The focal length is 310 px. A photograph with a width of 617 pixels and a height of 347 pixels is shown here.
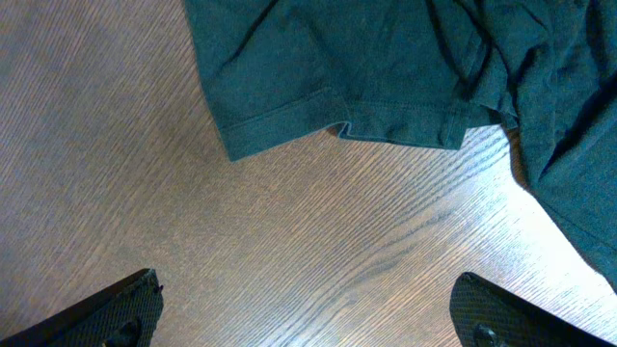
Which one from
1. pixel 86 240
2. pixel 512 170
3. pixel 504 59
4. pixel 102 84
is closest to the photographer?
pixel 504 59

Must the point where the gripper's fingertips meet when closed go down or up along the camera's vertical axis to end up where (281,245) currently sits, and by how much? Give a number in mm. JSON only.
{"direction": "down", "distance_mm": 20}

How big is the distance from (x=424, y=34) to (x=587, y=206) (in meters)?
0.154

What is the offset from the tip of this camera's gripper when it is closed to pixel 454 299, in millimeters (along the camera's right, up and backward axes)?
(46, -4, 0)

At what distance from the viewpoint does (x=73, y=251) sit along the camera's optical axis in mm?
261

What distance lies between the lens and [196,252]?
0.246 metres

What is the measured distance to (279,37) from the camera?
0.197 m

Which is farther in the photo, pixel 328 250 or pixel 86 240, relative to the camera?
pixel 86 240

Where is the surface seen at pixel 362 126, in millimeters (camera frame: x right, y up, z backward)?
(37, 30, -207)

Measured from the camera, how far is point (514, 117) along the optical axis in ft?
0.621

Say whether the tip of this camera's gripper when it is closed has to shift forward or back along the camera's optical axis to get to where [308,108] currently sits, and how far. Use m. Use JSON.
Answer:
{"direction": "forward", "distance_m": 0.109}

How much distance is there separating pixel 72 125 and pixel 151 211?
0.088m

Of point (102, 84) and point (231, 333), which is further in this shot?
point (231, 333)

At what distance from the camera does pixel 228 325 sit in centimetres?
25.7

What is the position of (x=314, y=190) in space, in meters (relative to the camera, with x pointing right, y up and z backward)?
(0.006, -0.013, -0.224)

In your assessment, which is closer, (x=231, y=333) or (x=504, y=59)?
(x=504, y=59)

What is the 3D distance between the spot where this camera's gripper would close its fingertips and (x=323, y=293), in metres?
0.158

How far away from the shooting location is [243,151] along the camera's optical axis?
221 millimetres

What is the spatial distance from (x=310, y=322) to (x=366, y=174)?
127 mm

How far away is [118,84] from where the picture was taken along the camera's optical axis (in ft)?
0.736

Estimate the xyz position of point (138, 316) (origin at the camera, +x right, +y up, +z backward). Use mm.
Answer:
(-44, -38, -82)

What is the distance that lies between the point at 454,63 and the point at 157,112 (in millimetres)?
202

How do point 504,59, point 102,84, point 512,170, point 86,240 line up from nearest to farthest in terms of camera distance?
point 504,59 → point 512,170 → point 102,84 → point 86,240

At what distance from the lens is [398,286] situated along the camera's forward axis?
23.2cm

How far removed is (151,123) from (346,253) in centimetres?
17.2

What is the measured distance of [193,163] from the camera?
230mm

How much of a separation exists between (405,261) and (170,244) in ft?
0.596
